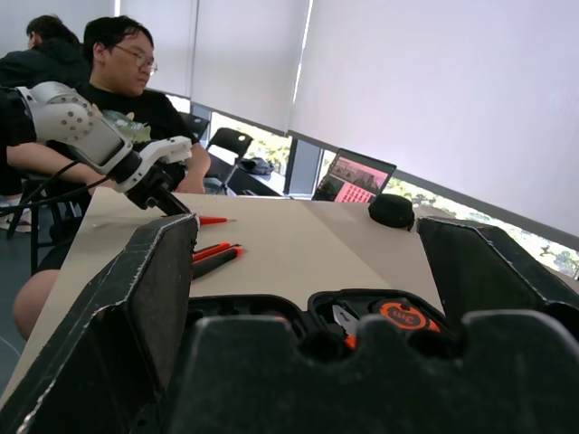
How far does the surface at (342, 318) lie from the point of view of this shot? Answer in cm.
34.1 centimetres
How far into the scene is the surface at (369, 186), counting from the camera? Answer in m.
1.085 metres
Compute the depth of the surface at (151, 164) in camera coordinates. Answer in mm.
463 millimetres
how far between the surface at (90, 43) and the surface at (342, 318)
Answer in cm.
102.7 centimetres
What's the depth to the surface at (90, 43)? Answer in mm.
966 millimetres
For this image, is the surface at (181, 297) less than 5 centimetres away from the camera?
no
